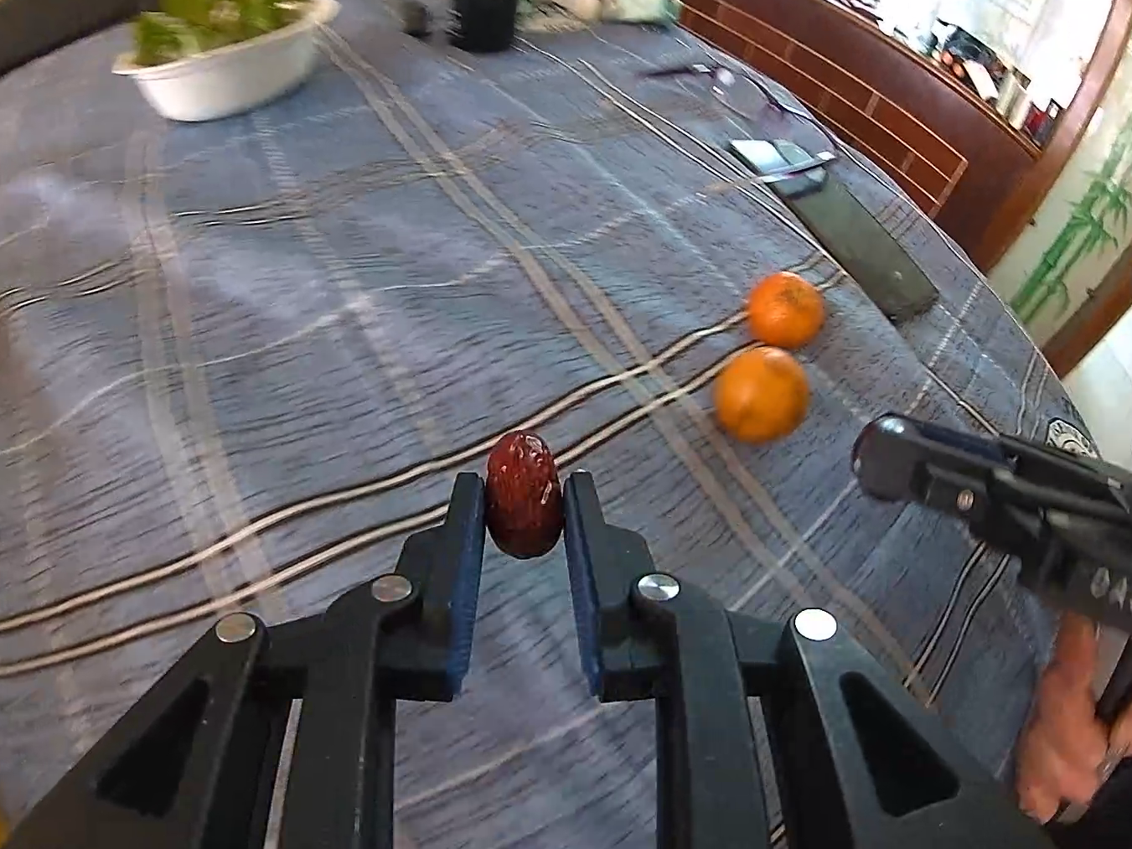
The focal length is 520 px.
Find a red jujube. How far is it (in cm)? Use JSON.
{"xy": [522, 494], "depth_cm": 11.4}
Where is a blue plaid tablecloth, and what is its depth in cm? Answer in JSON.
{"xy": [327, 292], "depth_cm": 18.9}
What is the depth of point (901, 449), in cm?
12.0
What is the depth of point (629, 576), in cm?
8.4
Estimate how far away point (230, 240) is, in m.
0.198
